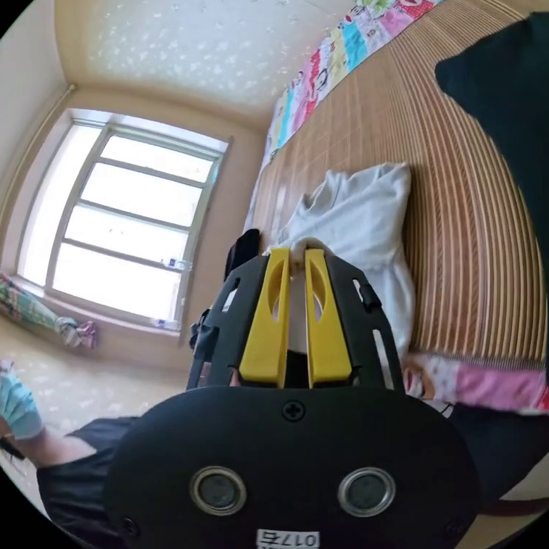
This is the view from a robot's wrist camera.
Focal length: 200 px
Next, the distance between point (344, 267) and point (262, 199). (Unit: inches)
41.0
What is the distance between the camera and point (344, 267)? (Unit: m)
0.099
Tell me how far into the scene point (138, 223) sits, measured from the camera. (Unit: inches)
60.7
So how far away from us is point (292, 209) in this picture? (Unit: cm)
67.8
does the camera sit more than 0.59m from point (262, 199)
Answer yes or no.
yes
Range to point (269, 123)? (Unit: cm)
155.3
